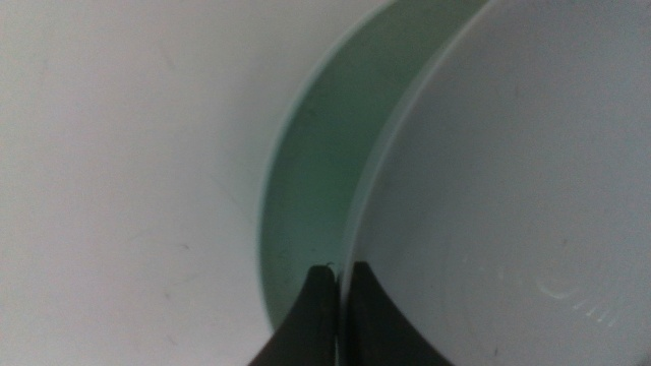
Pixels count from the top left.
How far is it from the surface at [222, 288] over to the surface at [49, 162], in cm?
7.6 centimeters
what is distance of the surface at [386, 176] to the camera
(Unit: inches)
5.2 inches
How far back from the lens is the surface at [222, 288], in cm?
18.2 centimeters
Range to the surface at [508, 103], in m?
0.133 meters
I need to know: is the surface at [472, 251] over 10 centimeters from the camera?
yes
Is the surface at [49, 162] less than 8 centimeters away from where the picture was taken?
no
